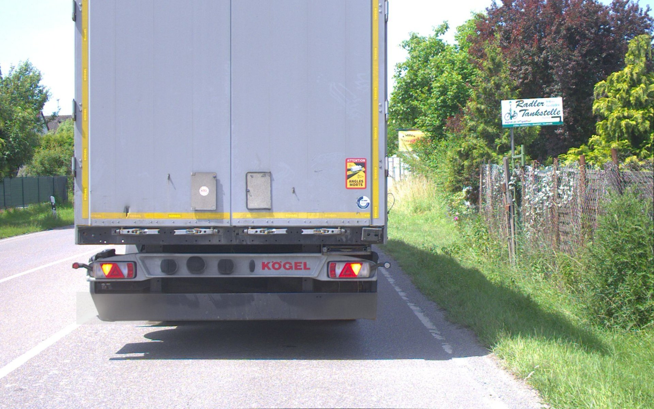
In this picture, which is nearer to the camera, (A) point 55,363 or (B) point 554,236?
(A) point 55,363

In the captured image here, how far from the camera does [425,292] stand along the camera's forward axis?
15.4m

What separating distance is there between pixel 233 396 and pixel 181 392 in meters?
0.38

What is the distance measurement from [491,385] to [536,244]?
8.84 meters

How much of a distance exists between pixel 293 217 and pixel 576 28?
2596cm

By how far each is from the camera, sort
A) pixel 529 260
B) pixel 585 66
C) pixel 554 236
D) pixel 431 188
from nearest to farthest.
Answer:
pixel 554 236 < pixel 529 260 < pixel 585 66 < pixel 431 188

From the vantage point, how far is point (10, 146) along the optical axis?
35.3 meters

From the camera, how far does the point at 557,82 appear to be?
114 ft

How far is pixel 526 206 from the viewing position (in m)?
19.2

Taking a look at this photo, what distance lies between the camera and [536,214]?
59.0 feet

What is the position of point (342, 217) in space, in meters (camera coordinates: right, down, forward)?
(0.14, 0.14, 9.33)

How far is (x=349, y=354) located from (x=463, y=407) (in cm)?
225

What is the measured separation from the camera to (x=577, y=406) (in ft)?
23.7

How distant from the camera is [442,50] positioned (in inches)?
2258

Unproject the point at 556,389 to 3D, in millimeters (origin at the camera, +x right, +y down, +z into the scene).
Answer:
(1538, 1246, 7762)

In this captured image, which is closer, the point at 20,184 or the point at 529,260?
the point at 529,260

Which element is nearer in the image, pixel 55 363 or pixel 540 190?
pixel 55 363

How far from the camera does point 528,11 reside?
34.9 metres

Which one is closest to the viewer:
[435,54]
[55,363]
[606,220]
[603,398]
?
[603,398]

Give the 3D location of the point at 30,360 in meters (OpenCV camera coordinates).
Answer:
(-2.45, 1.32, 9.69)

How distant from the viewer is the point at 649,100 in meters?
24.0

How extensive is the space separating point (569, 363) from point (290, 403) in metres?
2.27

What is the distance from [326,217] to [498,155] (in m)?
15.0
